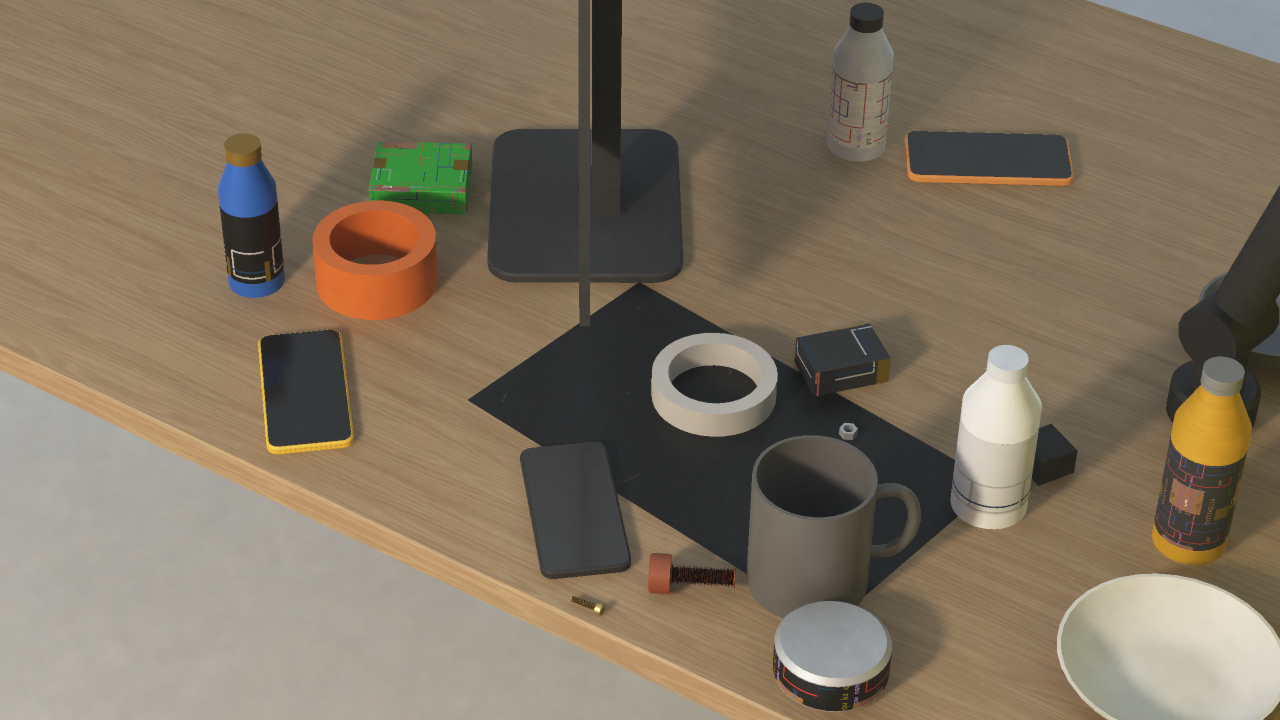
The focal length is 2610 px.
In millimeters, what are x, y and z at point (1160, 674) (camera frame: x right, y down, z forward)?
(380, 229, 1903)

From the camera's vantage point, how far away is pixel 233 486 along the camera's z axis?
311.7 centimetres

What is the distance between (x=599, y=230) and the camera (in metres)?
2.29

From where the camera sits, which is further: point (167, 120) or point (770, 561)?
point (167, 120)

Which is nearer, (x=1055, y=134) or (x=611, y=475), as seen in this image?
(x=611, y=475)

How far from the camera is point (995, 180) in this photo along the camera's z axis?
93.14 inches

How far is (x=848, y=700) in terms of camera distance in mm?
1864

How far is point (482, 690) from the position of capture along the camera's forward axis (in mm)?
2871

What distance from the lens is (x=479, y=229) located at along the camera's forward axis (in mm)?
2309

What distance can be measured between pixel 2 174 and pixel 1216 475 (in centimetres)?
112.0

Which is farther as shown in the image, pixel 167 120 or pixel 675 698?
pixel 675 698

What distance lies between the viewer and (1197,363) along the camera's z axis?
6.790ft

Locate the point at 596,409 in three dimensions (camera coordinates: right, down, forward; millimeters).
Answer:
(-35, 40, 2125)

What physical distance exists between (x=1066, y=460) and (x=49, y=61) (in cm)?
107.1

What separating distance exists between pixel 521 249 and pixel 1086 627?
24.79 inches

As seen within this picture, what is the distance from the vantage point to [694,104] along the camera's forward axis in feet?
8.08

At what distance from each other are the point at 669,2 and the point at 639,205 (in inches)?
13.89
